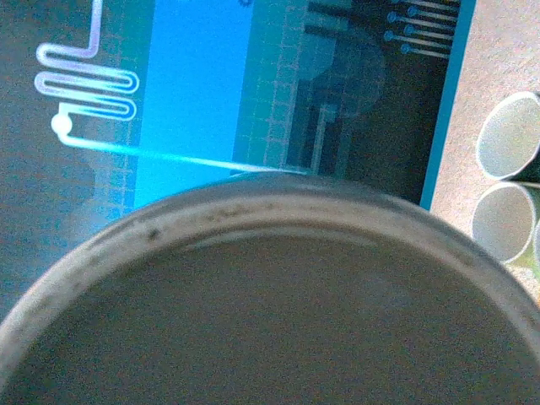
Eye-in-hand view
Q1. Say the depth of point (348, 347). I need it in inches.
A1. 2.7 in

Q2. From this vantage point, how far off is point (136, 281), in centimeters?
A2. 6.4 cm

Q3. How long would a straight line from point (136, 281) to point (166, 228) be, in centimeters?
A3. 1.2 cm

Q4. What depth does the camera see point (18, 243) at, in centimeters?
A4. 69.3 cm

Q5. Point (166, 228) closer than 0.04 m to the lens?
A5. No

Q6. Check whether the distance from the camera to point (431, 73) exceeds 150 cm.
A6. No

